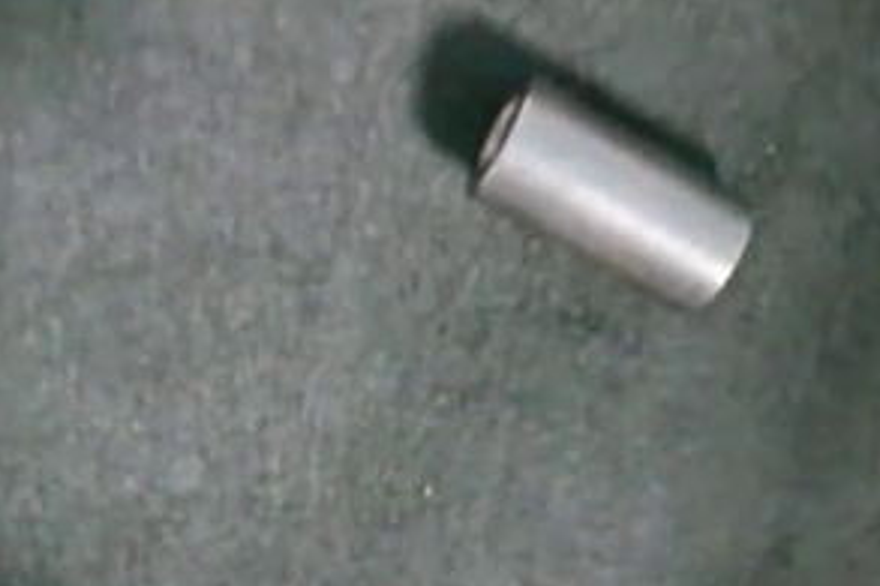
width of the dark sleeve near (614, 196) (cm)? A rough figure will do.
2

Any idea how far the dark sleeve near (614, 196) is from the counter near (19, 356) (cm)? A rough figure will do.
9

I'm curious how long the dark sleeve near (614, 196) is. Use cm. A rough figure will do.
4

